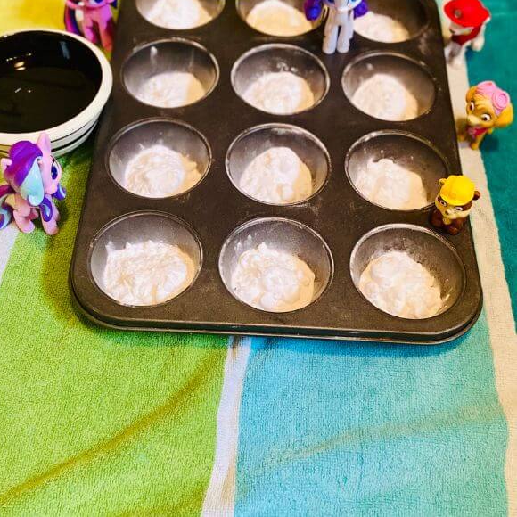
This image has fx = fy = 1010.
The plastic toy figure at (28, 187) appears at a camera distance of 0.652 metres.
From where the picture was taken, the point at (264, 228) is about 0.699 metres away.
The distance separating the metal muffin tin at (324, 148) and the plastic toy figure at (28, 187) is roughly 0.219 metres.
